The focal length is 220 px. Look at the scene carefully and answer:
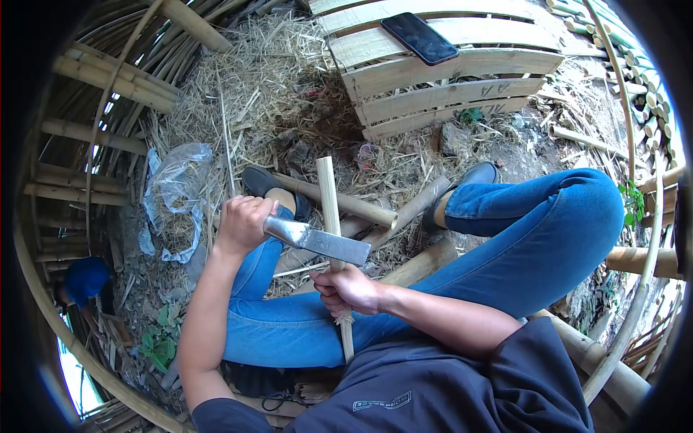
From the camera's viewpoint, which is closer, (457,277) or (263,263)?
(457,277)

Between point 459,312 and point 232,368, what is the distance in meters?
0.78

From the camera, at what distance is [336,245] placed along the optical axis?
0.30 m

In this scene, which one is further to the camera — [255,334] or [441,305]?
[255,334]

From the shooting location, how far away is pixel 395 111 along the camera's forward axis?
503 mm

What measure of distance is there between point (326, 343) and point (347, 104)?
691mm

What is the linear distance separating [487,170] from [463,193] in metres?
0.16

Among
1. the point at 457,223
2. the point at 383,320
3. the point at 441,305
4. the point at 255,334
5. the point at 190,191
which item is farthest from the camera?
the point at 190,191

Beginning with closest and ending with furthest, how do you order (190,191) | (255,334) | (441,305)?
(441,305) < (255,334) < (190,191)

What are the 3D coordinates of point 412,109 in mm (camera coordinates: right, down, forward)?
(156, -294, 504)

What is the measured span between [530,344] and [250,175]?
798 mm

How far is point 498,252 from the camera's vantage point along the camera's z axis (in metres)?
0.29

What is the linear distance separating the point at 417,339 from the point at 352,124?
24.71 inches

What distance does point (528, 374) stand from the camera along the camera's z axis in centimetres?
12.8

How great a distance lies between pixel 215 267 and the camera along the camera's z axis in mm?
291

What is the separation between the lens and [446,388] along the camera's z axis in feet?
0.57

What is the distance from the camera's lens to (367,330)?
15.48 inches

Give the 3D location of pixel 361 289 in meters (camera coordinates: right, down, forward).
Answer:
(0.012, 0.093, 0.302)

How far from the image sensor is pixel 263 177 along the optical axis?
65.3cm

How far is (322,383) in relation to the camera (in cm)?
52.0

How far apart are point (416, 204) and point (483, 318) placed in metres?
0.38

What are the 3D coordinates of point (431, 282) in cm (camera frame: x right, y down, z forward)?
(15.4, 11.5, 40.2)

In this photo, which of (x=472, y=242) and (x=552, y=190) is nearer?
(x=552, y=190)
